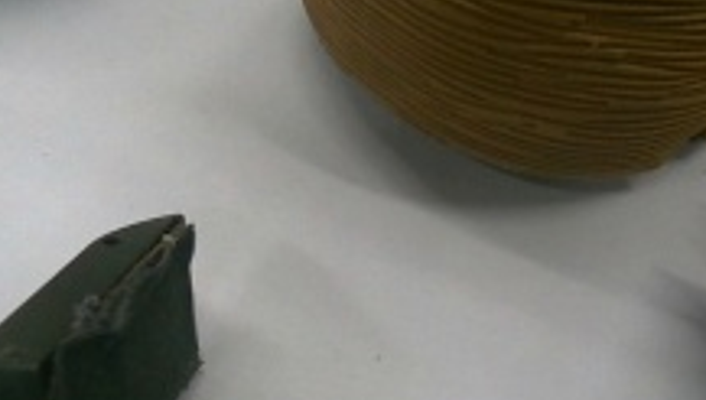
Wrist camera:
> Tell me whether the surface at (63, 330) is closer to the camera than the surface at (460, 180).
yes
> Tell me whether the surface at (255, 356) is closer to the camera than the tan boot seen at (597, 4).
no
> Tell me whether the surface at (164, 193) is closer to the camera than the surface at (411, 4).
no
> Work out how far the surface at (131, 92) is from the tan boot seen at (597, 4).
8.6 cm
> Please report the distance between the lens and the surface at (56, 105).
13.1 cm
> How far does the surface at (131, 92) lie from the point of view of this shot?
13.2 cm
